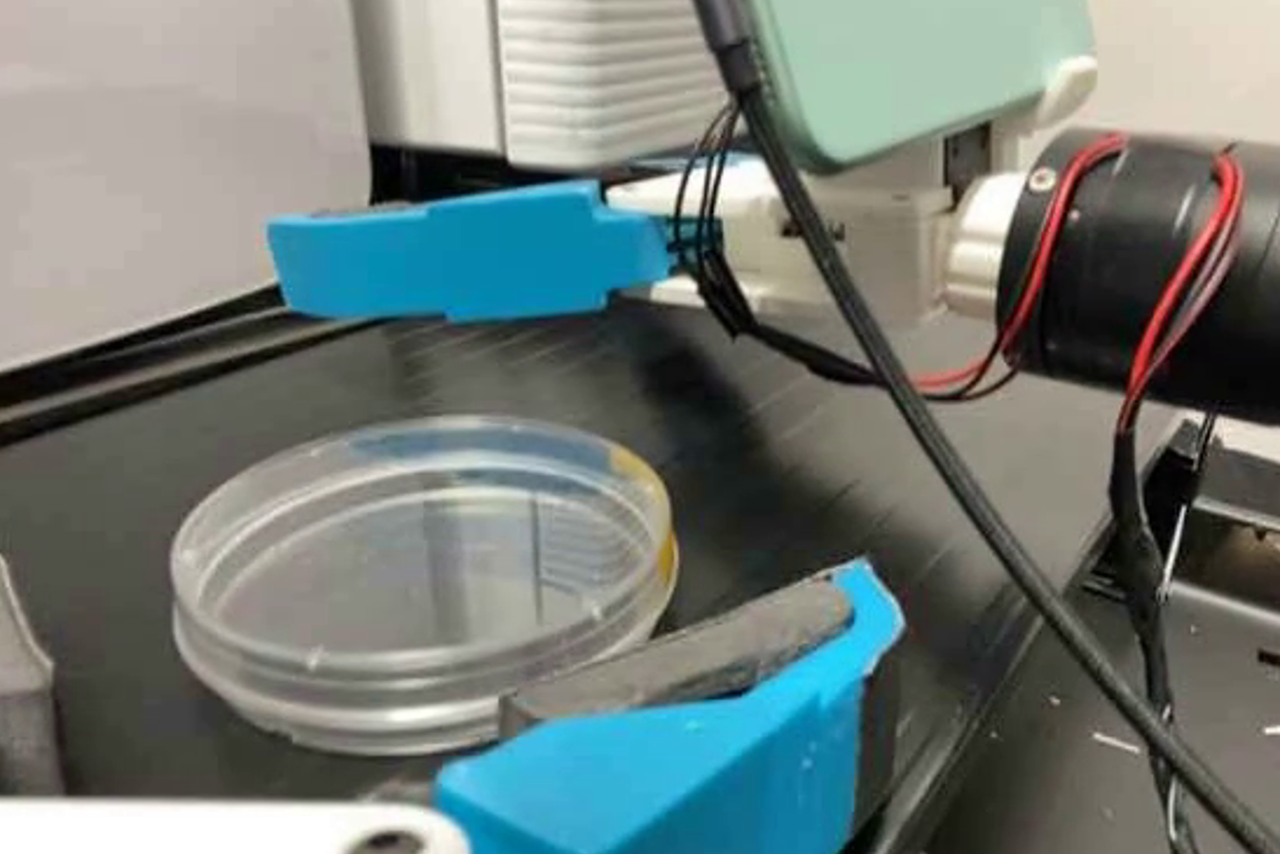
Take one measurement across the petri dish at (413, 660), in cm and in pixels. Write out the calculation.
True size ≈ 9.1 cm
Opposite edges: (171, 622), (676, 550)
Apparent size = √((676 − 171)² + (622 − 550)²) = 510 px
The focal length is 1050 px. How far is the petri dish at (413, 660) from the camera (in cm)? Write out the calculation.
Distance from the camera = focal length × true size / apparent size = 1050 × 9.1 / 510 = 18.7 cm
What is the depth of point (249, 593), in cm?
20.6
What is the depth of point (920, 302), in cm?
25.3
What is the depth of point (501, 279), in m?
0.291
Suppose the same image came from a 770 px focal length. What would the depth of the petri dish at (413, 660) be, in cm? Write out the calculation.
Distance from the camera = focal length × true size / apparent size = 770 × 9.1 / 510 = 13.7 cm
